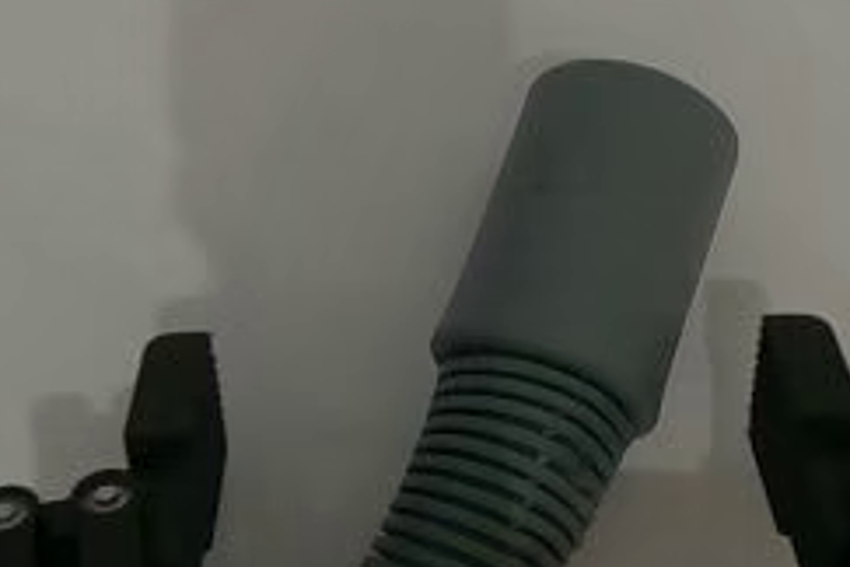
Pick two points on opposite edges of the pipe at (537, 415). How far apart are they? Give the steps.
True size ~ 2.3 cm
Edge pixels: (438, 372), (624, 453)
Apparent size = sqrt((624 - 438)**2 + (453 - 372)**2) = 203 px
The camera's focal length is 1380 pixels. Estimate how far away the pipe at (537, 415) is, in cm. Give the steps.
Depth = focal length * true size / apparent size = 1380 * 2.3 / 203 = 15.6 cm
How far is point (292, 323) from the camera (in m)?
0.186
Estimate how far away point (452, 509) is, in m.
0.154
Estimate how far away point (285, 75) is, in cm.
19.7
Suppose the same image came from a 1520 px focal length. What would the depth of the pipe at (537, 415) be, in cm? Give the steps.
Depth = focal length * true size / apparent size = 1520 * 2.3 / 203 = 17.2 cm
